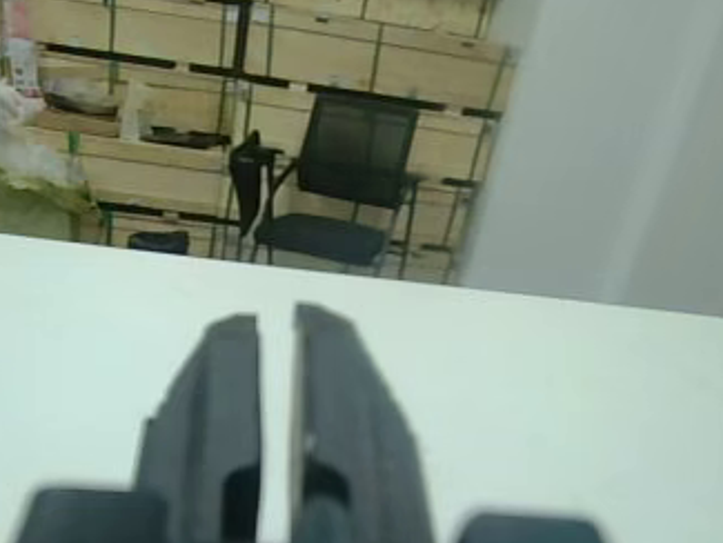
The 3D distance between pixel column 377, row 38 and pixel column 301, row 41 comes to 1.0 feet.
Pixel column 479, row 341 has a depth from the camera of 2.0 feet.
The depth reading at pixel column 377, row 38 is 9.2 feet.
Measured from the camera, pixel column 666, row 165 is 9.1 feet away.
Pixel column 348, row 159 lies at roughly 8.2 feet from the camera.
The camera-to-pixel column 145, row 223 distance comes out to 8.7 feet.
